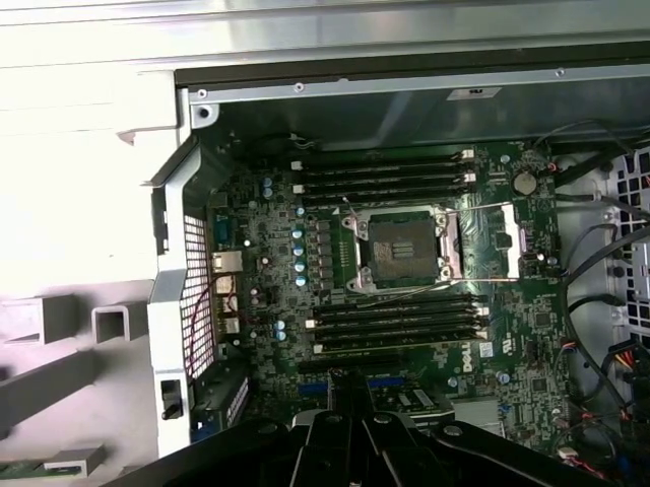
Judging by eye, the board at x=528, y=336 is 36 cm from the camera.
Point x=540, y=449 and the board at x=528, y=336 are 10 cm apart.
From the viewpoint of this photo, point x=540, y=449 is 36 cm away.
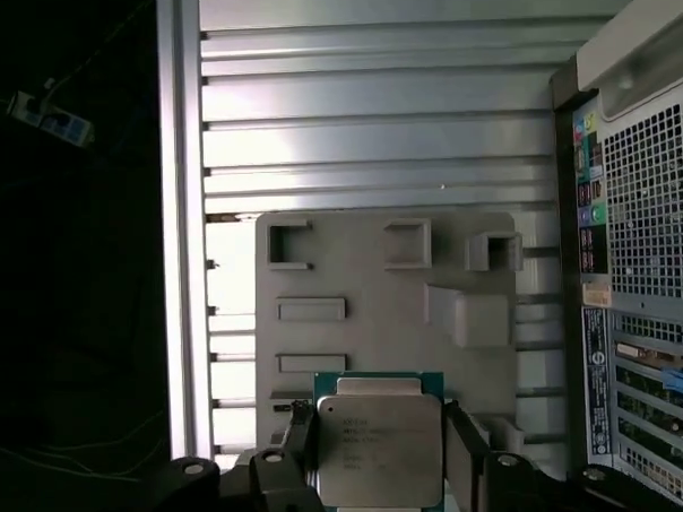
Judging by eye, the grey fixture plate at x=366, y=267 is 38 cm from the camera.
The cpu at x=378, y=450 and point x=216, y=359 are 27 cm apart.
From the viewpoint of this photo, the cpu at x=378, y=450 is 15 cm away.
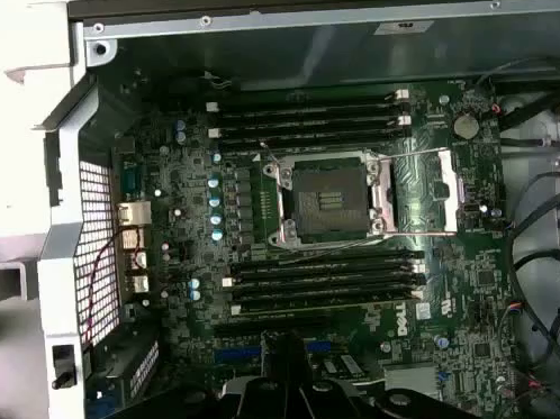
Judging by eye, the green board at x=179, y=249 is 34 cm from the camera.
The green board at x=179, y=249 and point x=271, y=120 are 13 cm apart.
From the viewpoint of this photo, point x=344, y=70 is 32 cm away.
